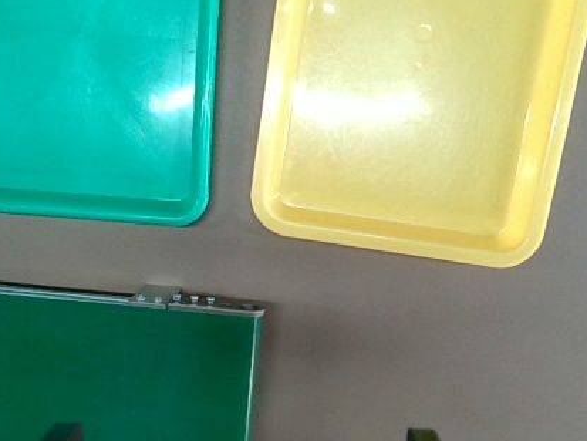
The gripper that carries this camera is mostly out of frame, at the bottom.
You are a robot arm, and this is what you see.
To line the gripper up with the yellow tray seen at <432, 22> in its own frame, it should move 14.5 cm to the right and 21.4 cm up.
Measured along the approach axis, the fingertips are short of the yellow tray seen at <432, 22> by 35.2 cm.
